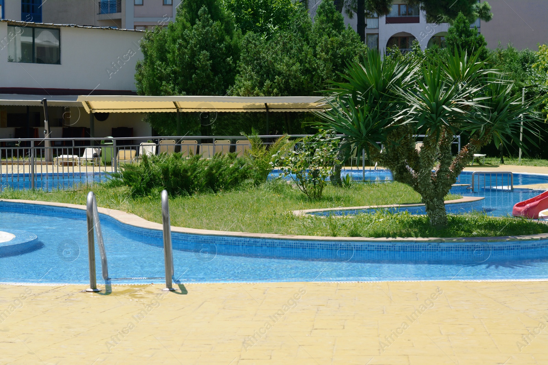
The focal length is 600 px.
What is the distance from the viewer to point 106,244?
9.50 metres

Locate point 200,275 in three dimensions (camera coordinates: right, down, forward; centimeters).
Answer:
(-91, 116, 746)

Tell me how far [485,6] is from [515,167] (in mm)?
16174

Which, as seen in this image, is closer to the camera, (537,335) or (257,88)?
(537,335)

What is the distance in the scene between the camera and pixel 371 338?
177 inches

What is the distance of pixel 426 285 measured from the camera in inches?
243

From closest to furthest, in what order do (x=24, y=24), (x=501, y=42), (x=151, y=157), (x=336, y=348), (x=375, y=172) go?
(x=336, y=348)
(x=151, y=157)
(x=375, y=172)
(x=24, y=24)
(x=501, y=42)

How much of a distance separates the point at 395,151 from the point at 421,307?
3.73 meters

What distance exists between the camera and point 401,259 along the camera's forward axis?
8.04 meters

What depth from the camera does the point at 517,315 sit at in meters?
5.00

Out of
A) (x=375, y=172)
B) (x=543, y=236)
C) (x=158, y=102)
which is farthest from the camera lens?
(x=158, y=102)

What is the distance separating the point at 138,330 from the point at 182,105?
1889cm

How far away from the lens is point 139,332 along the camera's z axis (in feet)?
15.4

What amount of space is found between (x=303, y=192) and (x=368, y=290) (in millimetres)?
6678

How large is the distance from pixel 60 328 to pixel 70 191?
9755 mm

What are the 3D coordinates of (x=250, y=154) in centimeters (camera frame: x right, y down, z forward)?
(-61, -72, 1536)

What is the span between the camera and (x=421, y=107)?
7934 millimetres

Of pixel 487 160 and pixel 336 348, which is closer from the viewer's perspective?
pixel 336 348

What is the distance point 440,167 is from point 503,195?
703 centimetres

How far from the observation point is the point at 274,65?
25.9 meters

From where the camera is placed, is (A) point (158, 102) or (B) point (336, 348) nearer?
(B) point (336, 348)

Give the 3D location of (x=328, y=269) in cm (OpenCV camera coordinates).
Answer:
(70, 111, 764)

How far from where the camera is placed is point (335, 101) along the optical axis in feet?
30.1
